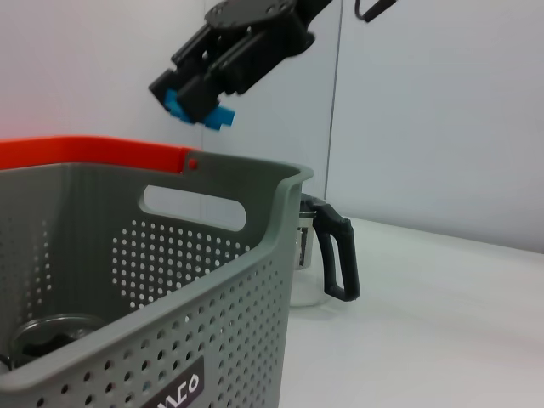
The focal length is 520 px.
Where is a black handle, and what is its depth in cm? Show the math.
Location: (329, 224)
Edge pixels: (324, 202), (348, 301)
Size in the image = sqrt((348 - 324)^2 + (301 - 202)^2) = 102 px
Actual size ≈ 11.1 cm
Distance = focal length * actual size / size in the image = 520 * 11.1 / 102 = 56.6 cm
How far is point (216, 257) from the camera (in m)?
0.441
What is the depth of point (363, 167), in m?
0.962
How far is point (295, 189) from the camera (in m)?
0.332
